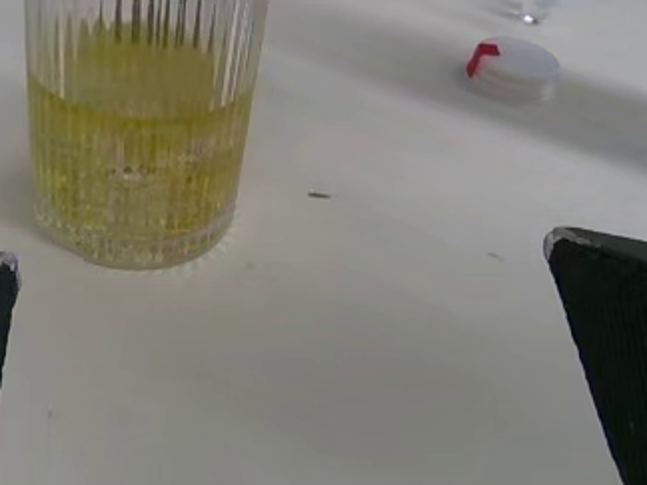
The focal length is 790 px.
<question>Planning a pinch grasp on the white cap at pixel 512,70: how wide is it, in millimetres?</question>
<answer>It measures about 40 mm.</answer>
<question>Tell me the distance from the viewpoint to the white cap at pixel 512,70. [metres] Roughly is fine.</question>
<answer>Depth: 0.36 m.</answer>
